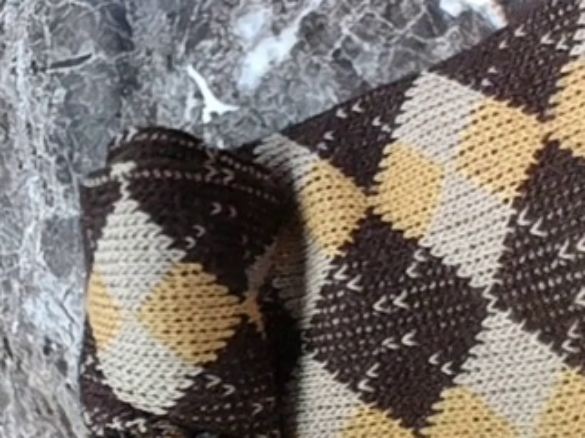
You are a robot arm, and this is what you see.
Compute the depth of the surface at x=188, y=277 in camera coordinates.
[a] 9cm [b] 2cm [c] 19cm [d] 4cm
[a] 9cm
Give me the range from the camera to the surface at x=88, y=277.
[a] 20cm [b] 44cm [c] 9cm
[c] 9cm
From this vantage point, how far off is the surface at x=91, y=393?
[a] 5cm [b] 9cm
[b] 9cm
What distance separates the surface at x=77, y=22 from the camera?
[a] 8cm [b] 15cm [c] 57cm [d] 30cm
[b] 15cm
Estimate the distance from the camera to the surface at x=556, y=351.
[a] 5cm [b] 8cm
[b] 8cm
